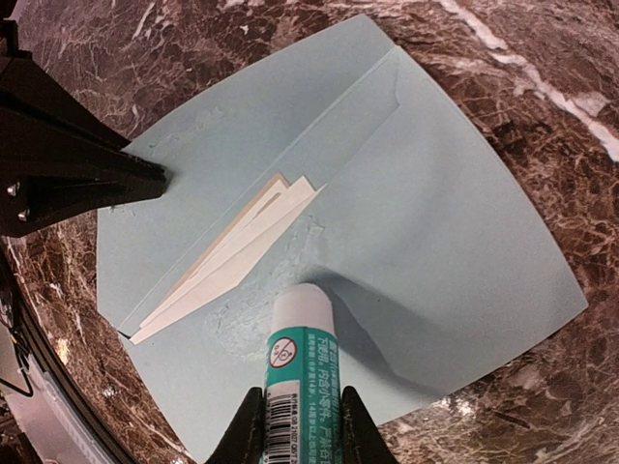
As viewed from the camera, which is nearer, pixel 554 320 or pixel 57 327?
pixel 554 320

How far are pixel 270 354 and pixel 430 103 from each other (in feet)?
0.312

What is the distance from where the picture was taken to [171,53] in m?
0.149

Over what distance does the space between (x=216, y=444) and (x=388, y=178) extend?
6.52 inches

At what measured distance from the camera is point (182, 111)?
0.390ft

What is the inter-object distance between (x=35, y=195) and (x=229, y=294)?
0.097 metres

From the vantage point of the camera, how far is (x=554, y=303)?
3.36 inches

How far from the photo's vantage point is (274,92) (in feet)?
0.393

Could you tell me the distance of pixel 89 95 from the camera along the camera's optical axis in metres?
0.189

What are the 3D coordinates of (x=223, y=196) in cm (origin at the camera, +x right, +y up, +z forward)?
(-3.1, 1.5, 13.3)

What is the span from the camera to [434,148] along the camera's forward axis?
0.327 feet

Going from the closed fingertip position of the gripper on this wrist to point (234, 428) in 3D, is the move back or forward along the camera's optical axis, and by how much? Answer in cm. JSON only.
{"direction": "back", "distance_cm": 2.5}

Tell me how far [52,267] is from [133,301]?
14.3 centimetres

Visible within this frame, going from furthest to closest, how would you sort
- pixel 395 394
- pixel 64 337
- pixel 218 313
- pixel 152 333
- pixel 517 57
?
pixel 64 337
pixel 152 333
pixel 218 313
pixel 395 394
pixel 517 57

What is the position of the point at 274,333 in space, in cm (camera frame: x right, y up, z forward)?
(-0.8, -3.2, 10.1)

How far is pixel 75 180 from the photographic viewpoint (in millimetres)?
121

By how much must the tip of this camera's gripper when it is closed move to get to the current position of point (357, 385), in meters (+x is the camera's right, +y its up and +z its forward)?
(0.022, -0.007, 0.024)

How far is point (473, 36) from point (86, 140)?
0.141 metres

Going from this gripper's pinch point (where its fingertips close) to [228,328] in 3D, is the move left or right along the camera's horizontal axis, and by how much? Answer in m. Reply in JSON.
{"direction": "left", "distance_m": 0.032}

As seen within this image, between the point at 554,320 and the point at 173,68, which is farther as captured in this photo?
the point at 173,68

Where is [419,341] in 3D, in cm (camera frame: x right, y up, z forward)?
(4.2, -3.8, 10.7)

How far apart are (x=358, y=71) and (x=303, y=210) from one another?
0.055m

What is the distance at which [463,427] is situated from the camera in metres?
0.101

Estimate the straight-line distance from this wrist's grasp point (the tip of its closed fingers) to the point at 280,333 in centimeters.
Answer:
2.3

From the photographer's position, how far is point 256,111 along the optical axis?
0.401ft

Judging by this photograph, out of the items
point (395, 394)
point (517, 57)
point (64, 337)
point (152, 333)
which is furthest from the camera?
point (64, 337)

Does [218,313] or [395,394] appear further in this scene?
[218,313]
